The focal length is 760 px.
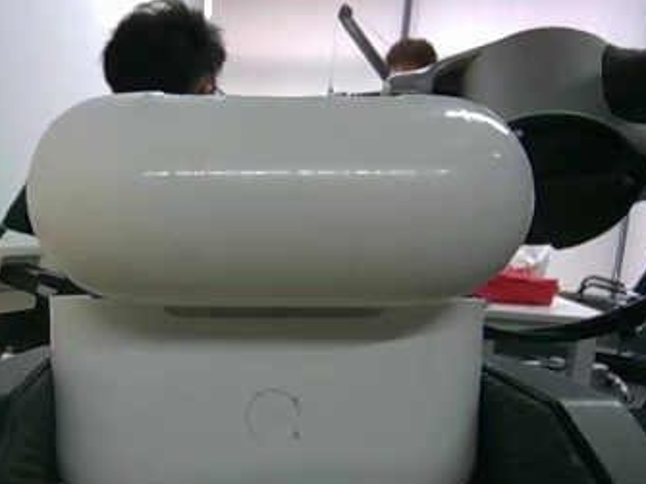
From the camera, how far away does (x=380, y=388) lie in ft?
0.271

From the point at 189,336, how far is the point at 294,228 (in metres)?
0.018

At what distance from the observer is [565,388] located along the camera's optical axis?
8.6 cm

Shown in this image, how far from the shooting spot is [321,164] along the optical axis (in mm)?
76

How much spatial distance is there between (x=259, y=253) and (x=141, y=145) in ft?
0.053

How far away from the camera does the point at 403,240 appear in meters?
0.076

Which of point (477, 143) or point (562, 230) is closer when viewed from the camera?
point (477, 143)

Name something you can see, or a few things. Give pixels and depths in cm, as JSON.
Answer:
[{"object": "white case", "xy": [269, 423], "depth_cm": 8.1}]

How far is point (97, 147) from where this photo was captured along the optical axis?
7.6 centimetres

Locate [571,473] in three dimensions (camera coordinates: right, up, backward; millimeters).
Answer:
(22, -21, -71)

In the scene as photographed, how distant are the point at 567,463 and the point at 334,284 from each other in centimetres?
2.7

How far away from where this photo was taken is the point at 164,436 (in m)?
0.080

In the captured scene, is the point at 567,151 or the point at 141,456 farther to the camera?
the point at 567,151

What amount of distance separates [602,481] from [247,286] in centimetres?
3.7

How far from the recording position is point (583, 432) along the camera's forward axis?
0.073 m

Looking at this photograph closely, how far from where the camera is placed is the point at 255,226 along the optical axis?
0.243 ft

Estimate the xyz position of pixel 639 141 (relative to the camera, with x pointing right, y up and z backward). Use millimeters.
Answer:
(124, 39, -328)
